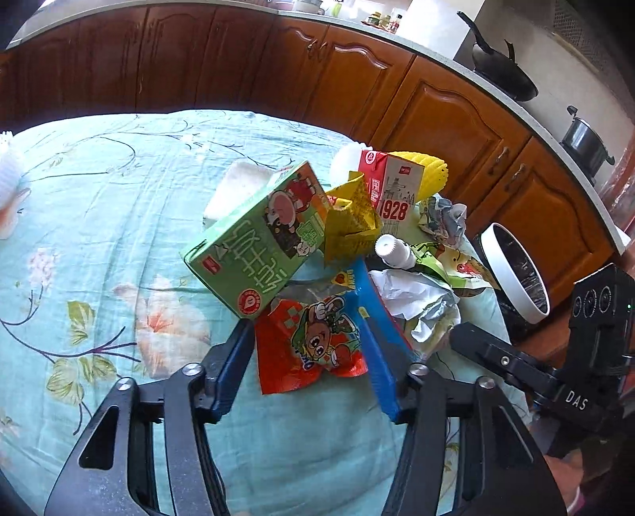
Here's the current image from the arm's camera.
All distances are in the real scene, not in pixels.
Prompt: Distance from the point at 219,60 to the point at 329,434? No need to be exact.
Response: 60 inches

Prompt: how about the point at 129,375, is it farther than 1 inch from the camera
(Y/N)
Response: Y

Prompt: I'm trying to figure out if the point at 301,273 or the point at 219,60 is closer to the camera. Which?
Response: the point at 301,273

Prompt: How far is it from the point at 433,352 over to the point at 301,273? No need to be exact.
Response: 4 inches

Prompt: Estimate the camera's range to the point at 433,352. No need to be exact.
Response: 5 inches

